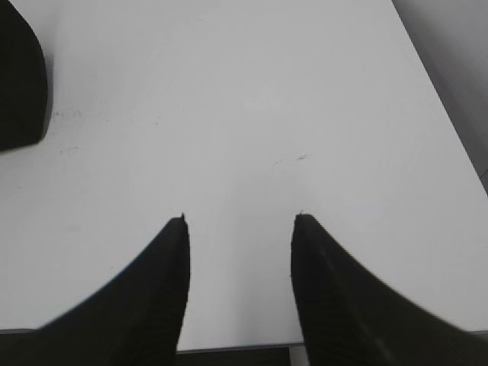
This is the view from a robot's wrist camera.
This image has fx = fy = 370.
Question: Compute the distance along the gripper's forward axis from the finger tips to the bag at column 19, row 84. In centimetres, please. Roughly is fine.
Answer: About 29 centimetres, forward only.

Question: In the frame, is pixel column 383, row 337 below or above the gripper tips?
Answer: Pixel column 383, row 337 appears below the gripper tips in the frame.

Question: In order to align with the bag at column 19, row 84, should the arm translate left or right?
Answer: Easy: left.

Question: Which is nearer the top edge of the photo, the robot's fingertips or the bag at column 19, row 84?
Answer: The bag at column 19, row 84 is closer to the top edge than the robot's fingertips.

